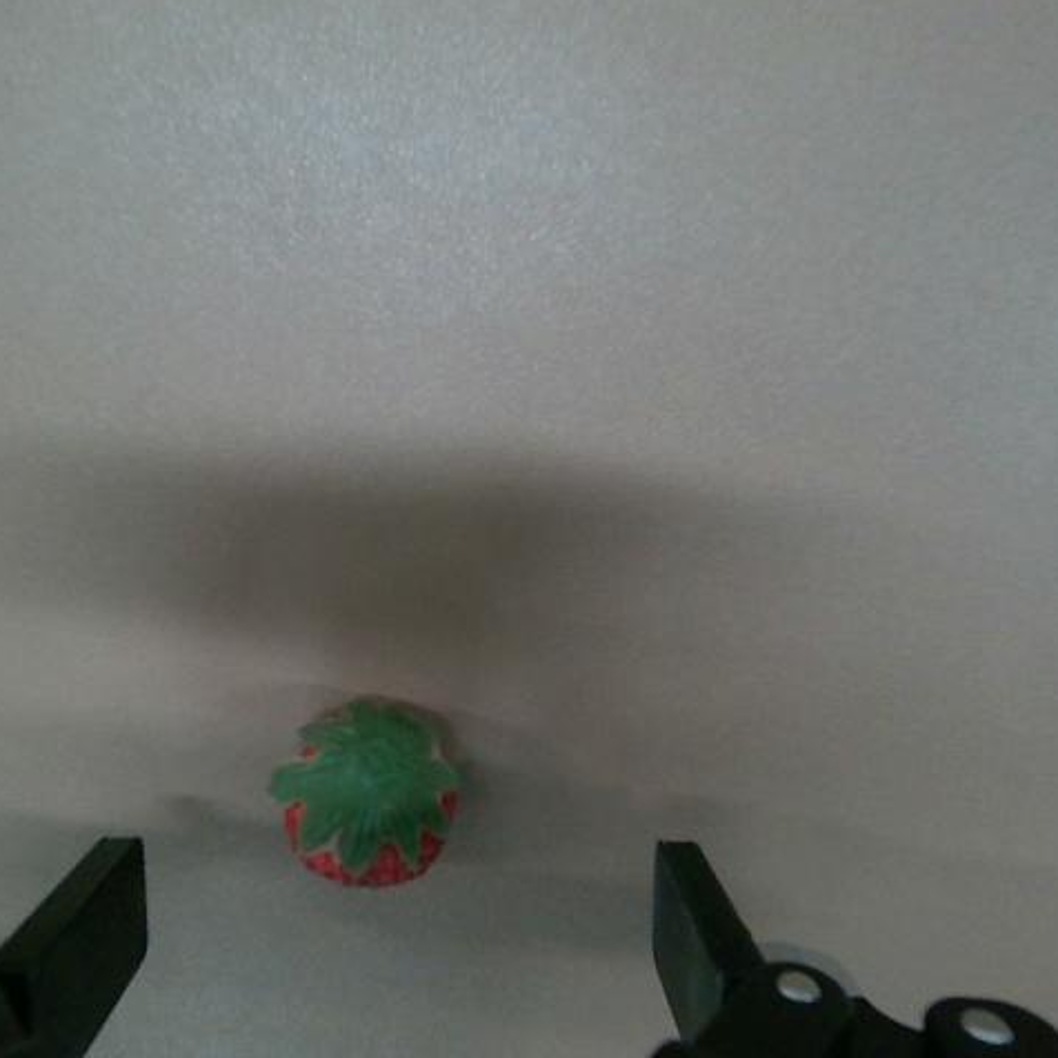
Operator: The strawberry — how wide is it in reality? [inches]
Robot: about 1.2 inches
